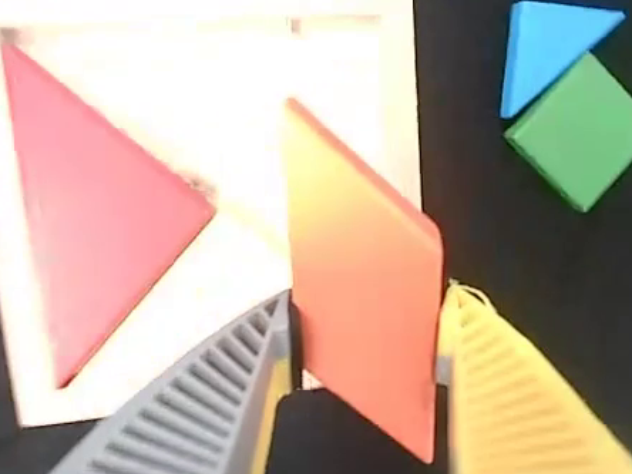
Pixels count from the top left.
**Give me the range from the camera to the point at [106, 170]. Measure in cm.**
about 18.4 centimetres

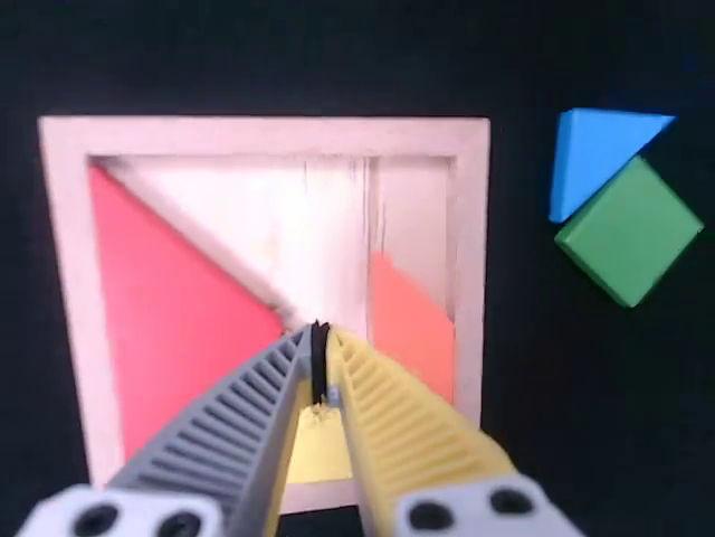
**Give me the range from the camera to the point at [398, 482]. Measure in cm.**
about 8.0 centimetres

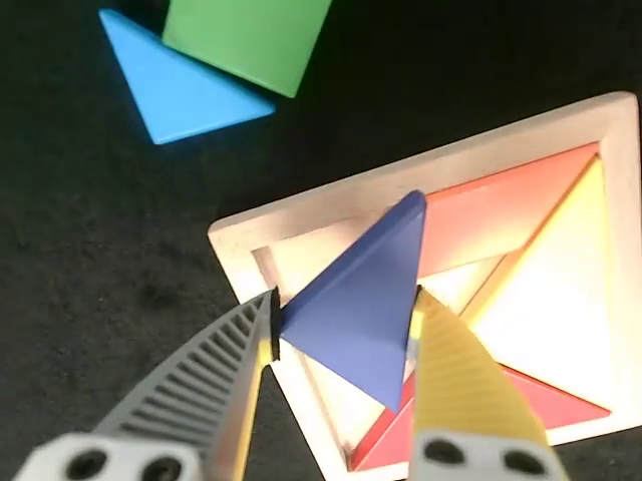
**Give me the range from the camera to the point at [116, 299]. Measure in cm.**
about 15.1 centimetres

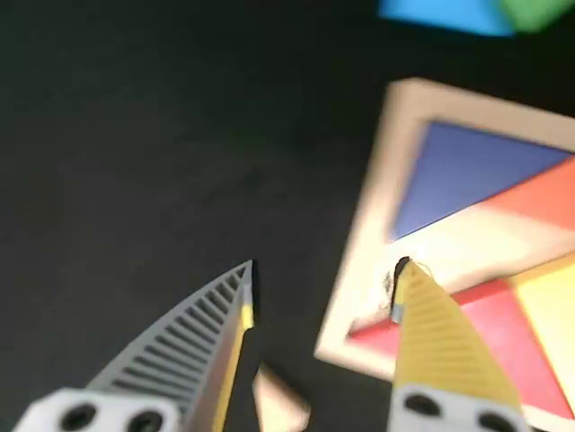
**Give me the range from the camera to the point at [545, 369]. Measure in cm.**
about 15.6 centimetres

